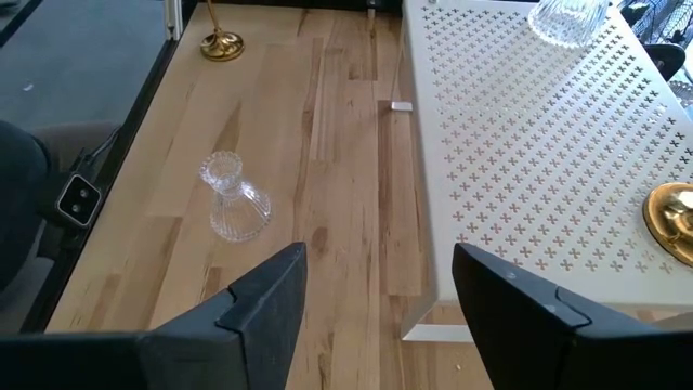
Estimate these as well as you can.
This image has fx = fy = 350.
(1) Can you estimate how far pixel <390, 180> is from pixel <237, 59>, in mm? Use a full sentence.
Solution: From pixel <237, 59> to pixel <390, 180> it is 315 millimetres.
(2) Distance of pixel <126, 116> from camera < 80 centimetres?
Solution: yes
